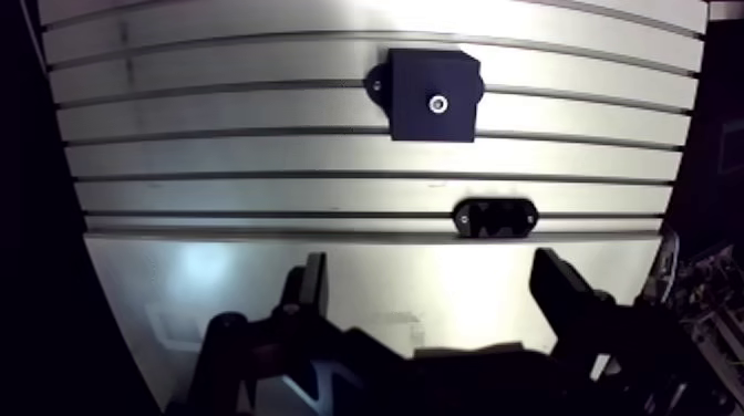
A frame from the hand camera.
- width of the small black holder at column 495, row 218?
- approximately 4.5 centimetres
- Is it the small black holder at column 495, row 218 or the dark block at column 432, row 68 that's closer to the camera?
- the dark block
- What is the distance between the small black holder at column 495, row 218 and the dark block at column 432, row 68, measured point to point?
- approximately 20.5 centimetres
